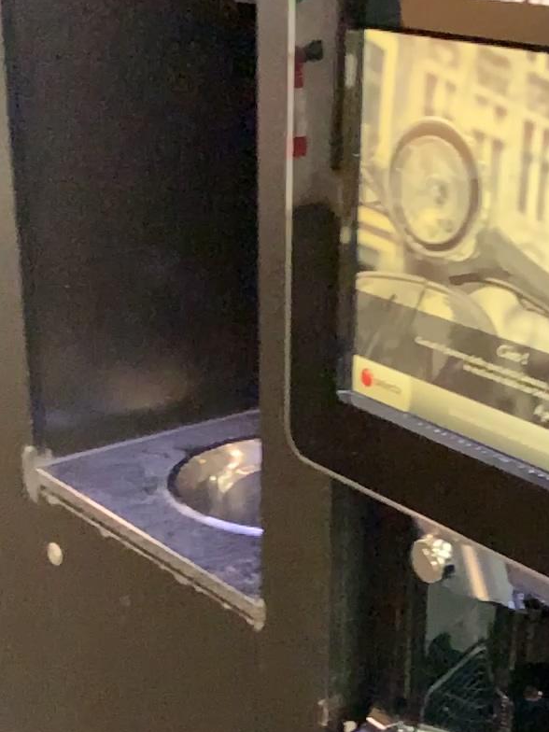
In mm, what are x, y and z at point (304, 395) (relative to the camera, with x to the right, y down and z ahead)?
(26, 26, 1299)

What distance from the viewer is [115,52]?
5.96 feet

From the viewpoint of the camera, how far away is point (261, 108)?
4.75 feet

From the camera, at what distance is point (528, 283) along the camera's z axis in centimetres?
103

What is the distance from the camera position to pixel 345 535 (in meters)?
1.46

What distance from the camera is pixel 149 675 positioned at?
1762 millimetres

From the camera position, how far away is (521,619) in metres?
1.17

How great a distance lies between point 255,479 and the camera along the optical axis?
1.63 metres

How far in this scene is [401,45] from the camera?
3.62 feet

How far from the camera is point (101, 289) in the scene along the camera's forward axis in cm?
188
